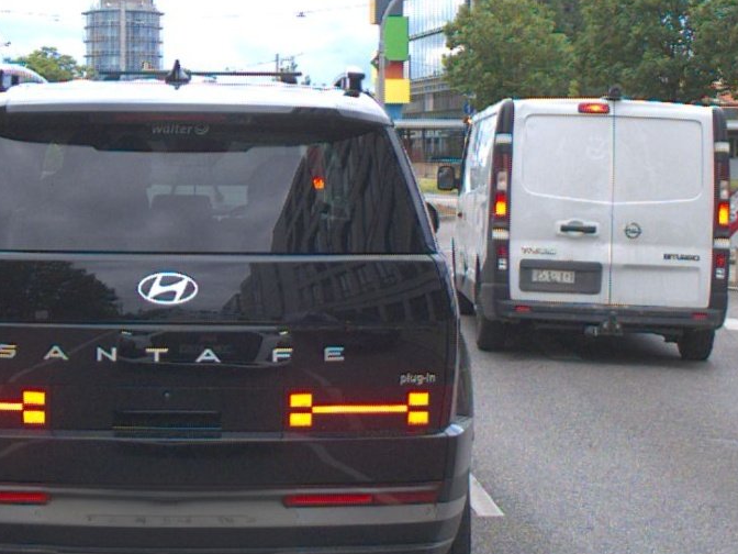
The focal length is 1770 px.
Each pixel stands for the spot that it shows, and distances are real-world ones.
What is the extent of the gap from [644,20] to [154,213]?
6284cm

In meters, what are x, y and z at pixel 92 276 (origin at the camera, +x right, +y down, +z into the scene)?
(-0.76, 0.00, 4.88)

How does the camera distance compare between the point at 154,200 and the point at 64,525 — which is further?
the point at 154,200

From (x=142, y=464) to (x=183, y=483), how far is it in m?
0.13

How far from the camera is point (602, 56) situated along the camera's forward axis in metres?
67.5

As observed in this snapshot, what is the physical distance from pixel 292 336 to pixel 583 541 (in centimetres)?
287

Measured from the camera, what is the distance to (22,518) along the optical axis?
4.86 m

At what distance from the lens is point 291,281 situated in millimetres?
4841

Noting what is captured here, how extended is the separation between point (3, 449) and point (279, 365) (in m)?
0.79

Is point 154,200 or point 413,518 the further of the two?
point 154,200

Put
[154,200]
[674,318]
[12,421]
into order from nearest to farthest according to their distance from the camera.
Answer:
1. [12,421]
2. [154,200]
3. [674,318]

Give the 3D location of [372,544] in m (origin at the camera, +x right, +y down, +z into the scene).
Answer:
(0.01, 0.71, 5.00)

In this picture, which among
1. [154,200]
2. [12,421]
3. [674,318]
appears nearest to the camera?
[12,421]

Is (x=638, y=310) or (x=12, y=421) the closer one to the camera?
(x=12, y=421)

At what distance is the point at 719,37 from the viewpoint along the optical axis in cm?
6046

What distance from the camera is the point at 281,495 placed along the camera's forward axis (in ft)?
15.8

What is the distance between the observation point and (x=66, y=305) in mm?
4882

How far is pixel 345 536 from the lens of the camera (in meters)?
5.02

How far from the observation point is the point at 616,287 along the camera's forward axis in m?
13.6

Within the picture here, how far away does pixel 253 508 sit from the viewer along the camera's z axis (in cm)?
504

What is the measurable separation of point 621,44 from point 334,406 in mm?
64558

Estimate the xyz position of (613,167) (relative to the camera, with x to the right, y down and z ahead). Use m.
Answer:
(1.84, -0.79, 13.58)

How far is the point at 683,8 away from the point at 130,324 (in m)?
62.3
